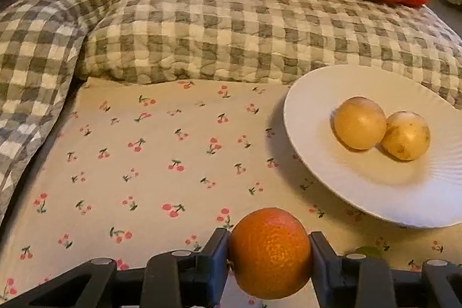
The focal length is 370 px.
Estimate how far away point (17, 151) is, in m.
0.24
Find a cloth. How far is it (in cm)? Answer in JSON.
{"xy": [168, 28], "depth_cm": 36.7}
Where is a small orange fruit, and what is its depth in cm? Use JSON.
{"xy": [269, 253], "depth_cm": 12.7}
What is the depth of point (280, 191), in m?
0.32
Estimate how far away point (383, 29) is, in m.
0.44
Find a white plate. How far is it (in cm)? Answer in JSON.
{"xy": [423, 194], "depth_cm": 31.5}
